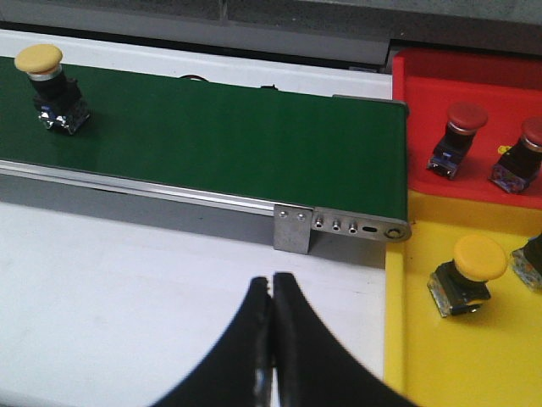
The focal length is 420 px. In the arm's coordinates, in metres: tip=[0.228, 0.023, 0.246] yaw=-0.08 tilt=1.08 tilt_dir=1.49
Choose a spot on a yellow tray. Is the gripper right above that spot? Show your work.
Yellow tray: pixel (478, 359)
Spot straight below the gripper: below the picture
Error right in the picture ≈ 0.154 m
Error up in the picture ≈ 0.068 m
Picture right, in the arm's axes = (cos(yaw), sin(yaw)) = (cos(-0.08), sin(-0.08)) = (0.997, -0.080)
Picture up, in the arm's axes = (-sin(yaw), cos(yaw)) = (0.080, 0.997)
Move = error right × picture right + error up × picture up = 0.154 × (0.997, -0.080) + 0.068 × (0.080, 0.997) = (0.159, 0.055) m
Target = tip + move = (0.228, 0.023) + (0.159, 0.055) = (0.387, 0.078) m
Length of the move = √(0.159² + 0.055²) = 0.168 m
Lined up (within 0.02 m)? 0.168 ≥ 0.02, so no
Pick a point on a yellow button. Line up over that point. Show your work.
Yellow button: pixel (478, 256)
Spot straight below the gripper: below the picture
Error right in the picture ≈ 0.144 m
Error up in the picture ≈ 0.114 m
Picture right, in the arm's axes = (cos(yaw), sin(yaw)) = (cos(-0.08), sin(-0.08)) = (0.997, -0.080)
Picture up, in the arm's axes = (-sin(yaw), cos(yaw)) = (0.080, 0.997)
Move = error right × picture right + error up × picture up = 0.144 × (0.997, -0.080) + 0.114 × (0.080, 0.997) = (0.153, 0.102) m
Target = tip + move = (0.228, 0.023) + (0.153, 0.102) = (0.381, 0.125) m
Length of the move = √(0.153² + 0.102²) = 0.184 m
Lined up already (within 0.02 m)? 0.184 ≥ 0.02, so no
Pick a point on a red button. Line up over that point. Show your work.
Red button: pixel (469, 116)
Spot straight below the gripper: below the picture
Error right in the picture ≈ 0.186 m
Error up in the picture ≈ 0.267 m
Picture right, in the arm's axes = (cos(yaw), sin(yaw)) = (cos(-0.08), sin(-0.08)) = (0.997, -0.080)
Picture up, in the arm's axes = (-sin(yaw), cos(yaw)) = (0.080, 0.997)
Move = error right × picture right + error up × picture up = 0.186 × (0.997, -0.080) + 0.267 × (0.080, 0.997) = (0.207, 0.251) m
Target = tip + move = (0.228, 0.023) + (0.207, 0.251) = (0.435, 0.274) m
Length of the move = √(0.207² + 0.251²) = 0.325 m
Lined up already (within 0.02 m)? 0.325 ≥ 0.02, so no
